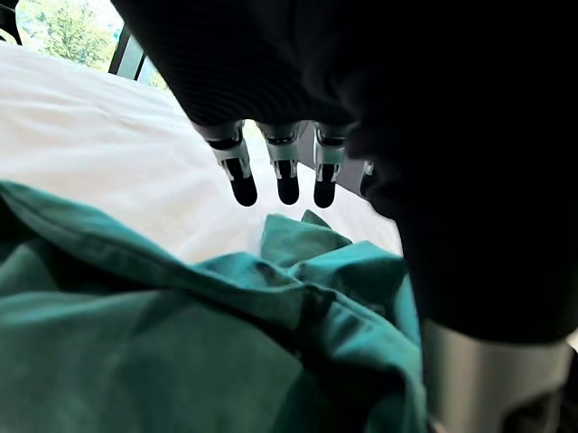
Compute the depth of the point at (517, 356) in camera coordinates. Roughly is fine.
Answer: ~7 cm.
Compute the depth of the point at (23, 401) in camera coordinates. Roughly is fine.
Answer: ~11 cm.
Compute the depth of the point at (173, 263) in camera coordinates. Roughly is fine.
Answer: ~16 cm.
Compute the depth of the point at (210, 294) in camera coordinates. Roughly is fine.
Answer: ~16 cm.
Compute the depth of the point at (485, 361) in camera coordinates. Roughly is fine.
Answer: ~7 cm.
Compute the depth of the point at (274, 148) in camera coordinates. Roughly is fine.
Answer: ~17 cm.
